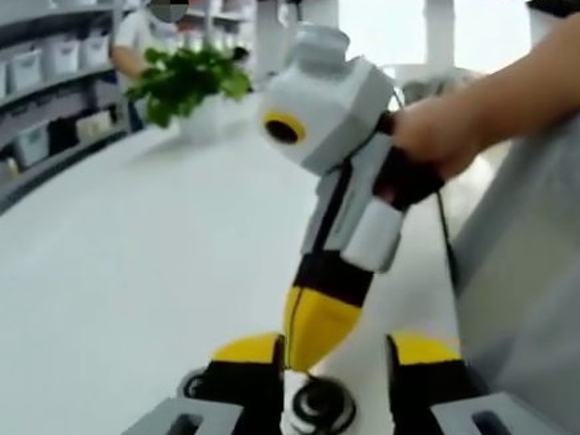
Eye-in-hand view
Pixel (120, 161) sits 0.757 meters from the camera.
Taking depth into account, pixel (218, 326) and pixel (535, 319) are 0.255 meters apart.
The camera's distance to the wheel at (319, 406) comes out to 0.143 meters.
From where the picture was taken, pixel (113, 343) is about 0.211 meters away.
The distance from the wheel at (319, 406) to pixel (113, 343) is 0.196 meters.
